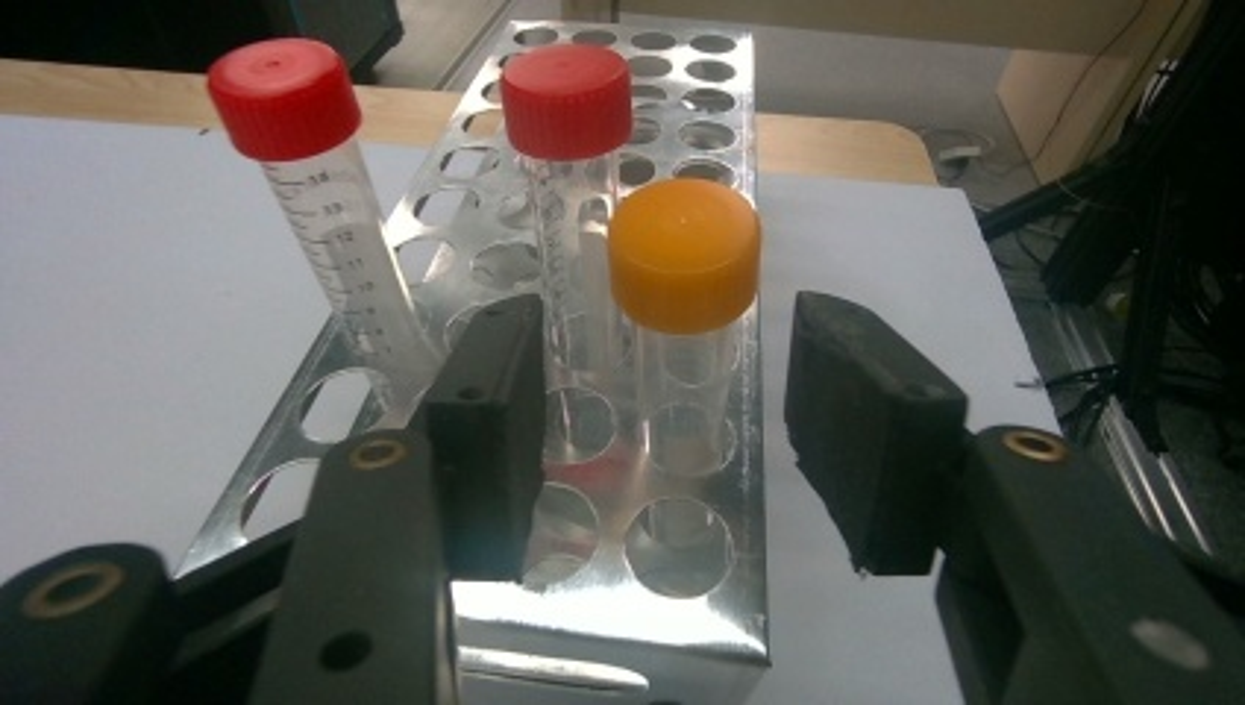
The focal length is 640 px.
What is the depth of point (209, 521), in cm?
11.5
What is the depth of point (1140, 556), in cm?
5.6
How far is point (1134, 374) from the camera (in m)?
1.054
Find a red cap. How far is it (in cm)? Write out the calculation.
Location: (277, 80)
Edge pixels: (222, 119), (347, 78)
Apparent size = sqrt((347 - 222)^2 + (119 - 78)^2) = 132 px
Actual size ≈ 2.0 cm
Distance = focal length * actual size / apparent size = 640 * 2.0 / 132 = 9.7 cm
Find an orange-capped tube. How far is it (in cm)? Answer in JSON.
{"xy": [685, 227], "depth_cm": 8.4}
